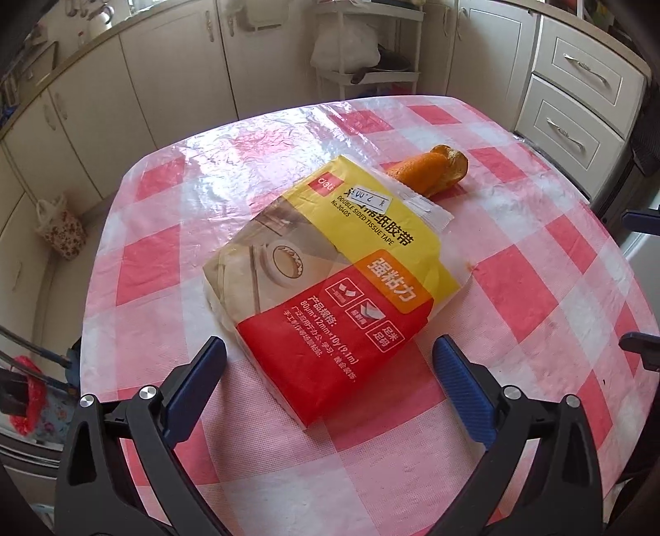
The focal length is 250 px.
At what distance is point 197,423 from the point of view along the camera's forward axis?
0.296 feet

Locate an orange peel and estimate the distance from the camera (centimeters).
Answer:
[429,169], 16.2 centimeters

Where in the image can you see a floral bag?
(62, 230)

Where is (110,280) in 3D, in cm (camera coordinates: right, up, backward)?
(-15.9, -0.9, -13.4)

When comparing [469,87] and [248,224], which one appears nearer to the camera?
[248,224]

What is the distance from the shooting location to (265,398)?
0.100 m

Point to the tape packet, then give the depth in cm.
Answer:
[325,276], 11.4 cm

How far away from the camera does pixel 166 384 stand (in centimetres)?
7.0

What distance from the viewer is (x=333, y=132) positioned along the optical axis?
0.759 ft

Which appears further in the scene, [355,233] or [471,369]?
[355,233]

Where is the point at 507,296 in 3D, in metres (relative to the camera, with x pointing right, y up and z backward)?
(0.108, -0.017, -0.125)

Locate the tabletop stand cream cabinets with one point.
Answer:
(173, 69)

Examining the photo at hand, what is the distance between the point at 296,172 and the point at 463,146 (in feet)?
0.591

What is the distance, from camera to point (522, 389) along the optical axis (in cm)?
9.3

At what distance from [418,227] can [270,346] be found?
3.49 inches

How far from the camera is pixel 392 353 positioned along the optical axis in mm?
98

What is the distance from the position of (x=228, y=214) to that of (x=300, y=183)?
0.200 feet

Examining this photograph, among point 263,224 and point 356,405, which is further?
point 263,224

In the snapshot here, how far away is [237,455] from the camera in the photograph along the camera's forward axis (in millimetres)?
83

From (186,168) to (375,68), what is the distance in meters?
0.812

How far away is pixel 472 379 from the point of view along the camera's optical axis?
7.3 cm
